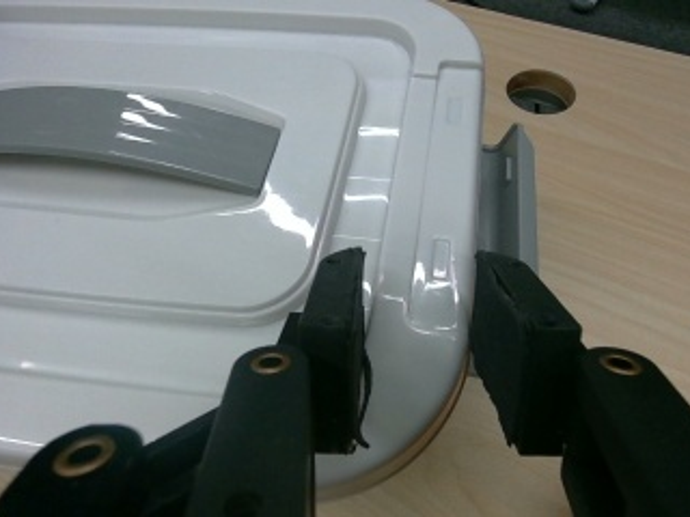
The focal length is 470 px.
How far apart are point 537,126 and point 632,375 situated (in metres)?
0.291

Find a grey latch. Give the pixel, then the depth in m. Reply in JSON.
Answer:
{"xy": [509, 184], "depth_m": 0.145}

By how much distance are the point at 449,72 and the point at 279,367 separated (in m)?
0.114

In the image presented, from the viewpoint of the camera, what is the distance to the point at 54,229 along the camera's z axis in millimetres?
131

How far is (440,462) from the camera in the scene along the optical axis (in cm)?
21.2

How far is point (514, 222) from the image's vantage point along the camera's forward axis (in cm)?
13.3

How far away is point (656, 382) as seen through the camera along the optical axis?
0.062 meters

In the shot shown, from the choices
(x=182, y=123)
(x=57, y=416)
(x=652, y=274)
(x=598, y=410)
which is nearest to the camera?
(x=598, y=410)

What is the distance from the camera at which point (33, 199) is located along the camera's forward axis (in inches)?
5.53

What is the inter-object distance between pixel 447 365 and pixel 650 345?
0.648 feet

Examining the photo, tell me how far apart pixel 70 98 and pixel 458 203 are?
0.129m

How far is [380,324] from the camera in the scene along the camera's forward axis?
0.093 meters

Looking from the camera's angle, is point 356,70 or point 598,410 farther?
point 356,70

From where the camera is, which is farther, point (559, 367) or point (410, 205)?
point (410, 205)

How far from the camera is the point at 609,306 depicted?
0.791 ft

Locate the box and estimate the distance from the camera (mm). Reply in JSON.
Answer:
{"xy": [136, 216], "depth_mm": 128}

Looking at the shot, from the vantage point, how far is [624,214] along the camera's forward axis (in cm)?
27.1

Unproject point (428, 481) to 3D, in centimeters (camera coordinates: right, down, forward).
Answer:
(3.8, 10.1, 20.9)

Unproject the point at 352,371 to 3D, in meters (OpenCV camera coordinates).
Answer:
(0.001, 0.018, 0.075)
